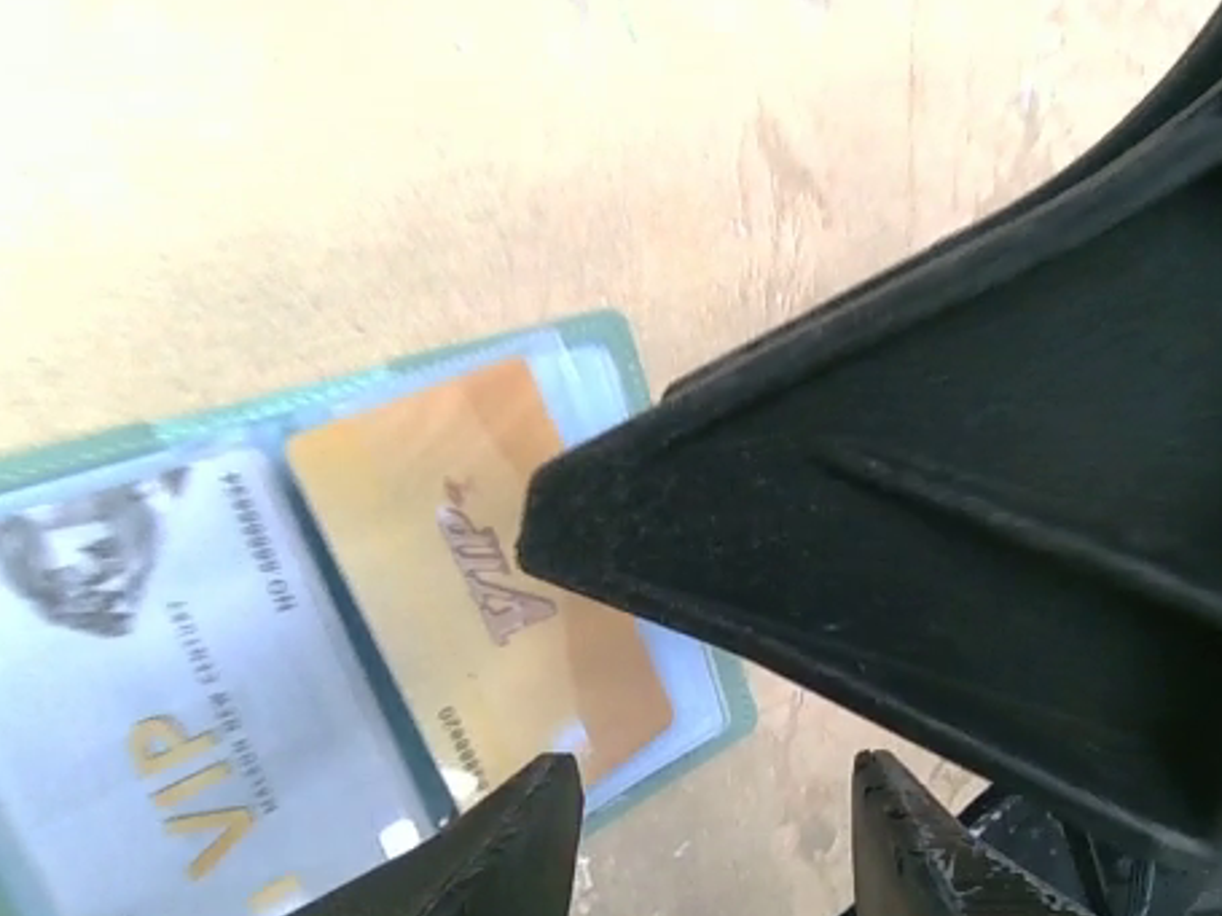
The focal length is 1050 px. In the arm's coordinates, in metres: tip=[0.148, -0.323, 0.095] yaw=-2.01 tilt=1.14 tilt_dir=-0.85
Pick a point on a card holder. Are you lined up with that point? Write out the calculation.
Card holder: at (73, 777)
Where the gripper would land if it went straight down: (712, 775)
Gap right in the image ≈ -0.066 m
Gap up in the image ≈ 0.000 m
Image right, in the arm's axes = (cos(yaw), sin(yaw)) = (cos(-2.01), sin(-2.01)) = (-0.425, -0.905)
Image up, in the arm's axes = (-sin(yaw), cos(yaw)) = (0.905, -0.425)
Move = gap right × image right + gap up × image up = -0.066 × (-0.425, -0.905) + 0.000 × (0.905, -0.425) = (0.028, 0.060) m
Target = tip + move = (0.148, -0.323) + (0.028, 0.060) = (0.176, -0.263) m
Distance to move = √(0.028² + 0.060²) = 0.066 m
Lined up (within 0.02 m)? 0.066 ≥ 0.02, so no
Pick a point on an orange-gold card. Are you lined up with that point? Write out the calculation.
Orange-gold card: at (517, 670)
Where the gripper would land if it went straight down: (712, 775)
Gap right in the image ≈ 0.011 m (measured in the arm's xy plane; from this camera angle, the point appears left of the landing spot)
Gap up in the image ≈ 0.022 m
Image right, in the arm's axes = (cos(yaw), sin(yaw)) = (cos(-2.01), sin(-2.01)) = (-0.425, -0.905)
Image up, in the arm's axes = (-sin(yaw), cos(yaw)) = (0.905, -0.425)
Move = gap right × image right + gap up × image up = 0.011 × (-0.425, -0.905) + 0.022 × (0.905, -0.425) = (0.015, -0.019) m
Target = tip + move = (0.148, -0.323) + (0.015, -0.019) = (0.163, -0.342) m
Distance to move = √(0.015² + (-0.019)²) = 0.024 m
Lined up (within 0.02 m)? 0.024 ≥ 0.02, so no
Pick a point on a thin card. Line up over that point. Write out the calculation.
Thin card: at (146, 678)
Where the gripper would land if it went straight down: (712, 775)
Gap right in the image ≈ -0.057 m
Gap up in the image ≈ 0.016 m
Image right, in the arm's axes = (cos(yaw), sin(yaw)) = (cos(-2.01), sin(-2.01)) = (-0.425, -0.905)
Image up, in the arm's axes = (-sin(yaw), cos(yaw)) = (0.905, -0.425)
Move = gap right × image right + gap up × image up = -0.057 × (-0.425, -0.905) + 0.016 × (0.905, -0.425) = (0.039, 0.045) m
Target = tip + move = (0.148, -0.323) + (0.039, 0.045) = (0.187, -0.278) m
Distance to move = √(0.039² + 0.045²) = 0.060 m
Lined up already (within 0.02 m)? 0.060 ≥ 0.02, so no
